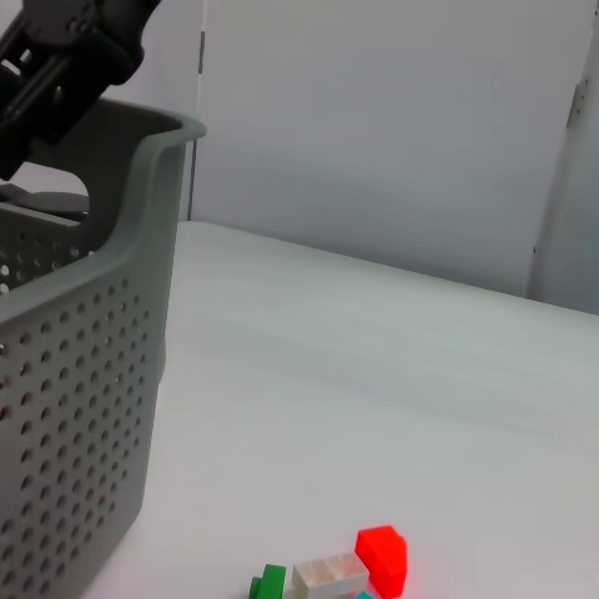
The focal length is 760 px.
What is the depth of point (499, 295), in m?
0.809
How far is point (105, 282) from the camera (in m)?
0.271
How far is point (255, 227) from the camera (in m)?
0.888
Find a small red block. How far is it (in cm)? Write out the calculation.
Position in the image: (379, 548)
Opposite edges: (363, 563), (406, 561)
Apparent span = √((406 − 363)² + (563 − 561)²) = 43 px
Physical span ≈ 2.1 cm
Distance from the camera = focal length × physical span / apparent span = 760 × 2.1 / 43 = 37.1 cm
